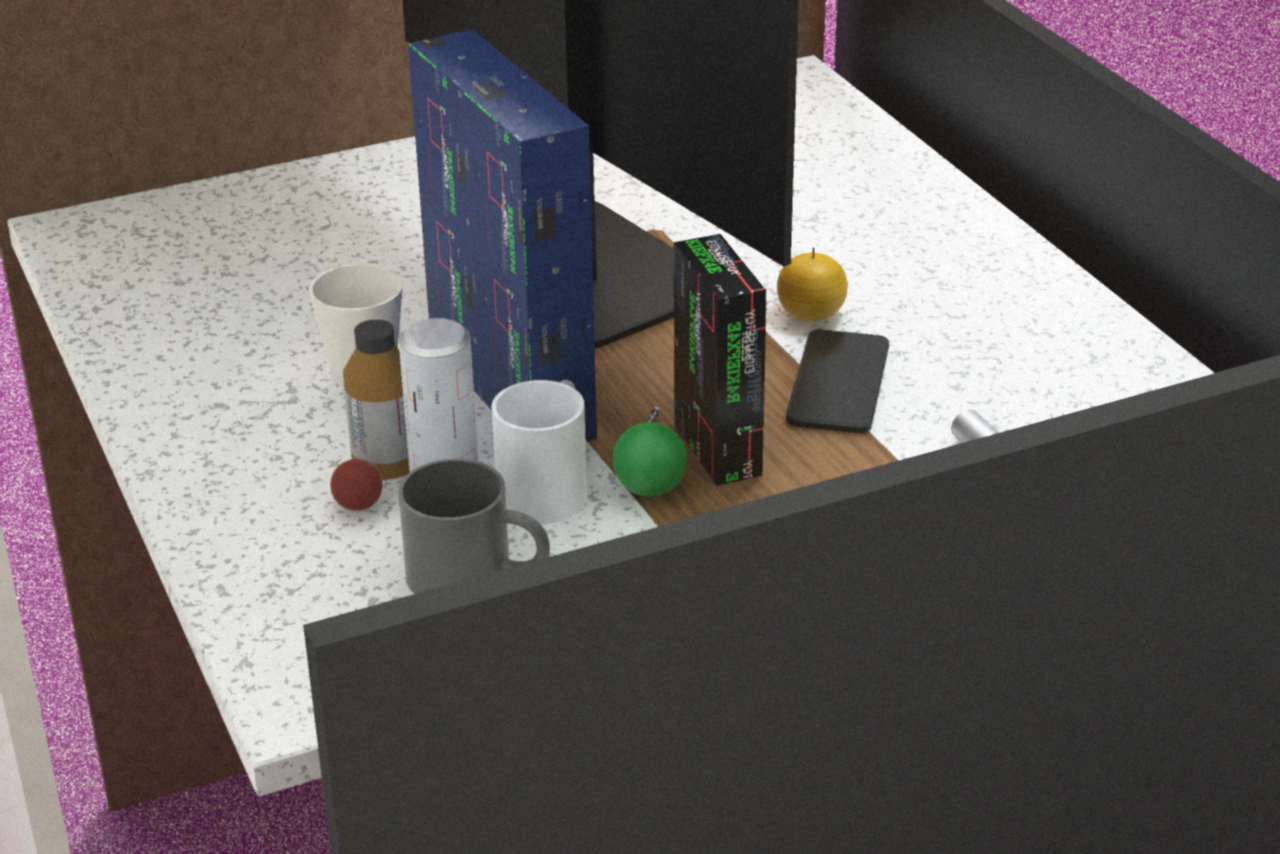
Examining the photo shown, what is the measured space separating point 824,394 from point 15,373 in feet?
6.00

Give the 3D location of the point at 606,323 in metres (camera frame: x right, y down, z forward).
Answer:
(-0.029, -0.089, 1.906)

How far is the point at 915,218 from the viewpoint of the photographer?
6.819 feet

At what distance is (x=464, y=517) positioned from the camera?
61.43 inches

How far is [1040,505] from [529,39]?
0.78 m

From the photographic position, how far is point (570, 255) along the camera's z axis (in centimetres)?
167.4

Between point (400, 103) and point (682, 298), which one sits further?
point (400, 103)

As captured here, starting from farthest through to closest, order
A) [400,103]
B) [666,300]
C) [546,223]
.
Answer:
[400,103], [666,300], [546,223]

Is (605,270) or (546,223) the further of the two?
(605,270)

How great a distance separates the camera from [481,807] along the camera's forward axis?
1202mm

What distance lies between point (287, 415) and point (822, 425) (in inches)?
17.07

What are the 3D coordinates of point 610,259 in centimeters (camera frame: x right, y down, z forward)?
(-2.6, -15.0, 199.9)

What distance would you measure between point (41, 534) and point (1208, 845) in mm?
1873

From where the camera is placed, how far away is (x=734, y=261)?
5.485 feet

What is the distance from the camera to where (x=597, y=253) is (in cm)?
200.8

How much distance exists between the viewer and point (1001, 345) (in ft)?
6.20

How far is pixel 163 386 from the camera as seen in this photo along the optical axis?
1850mm
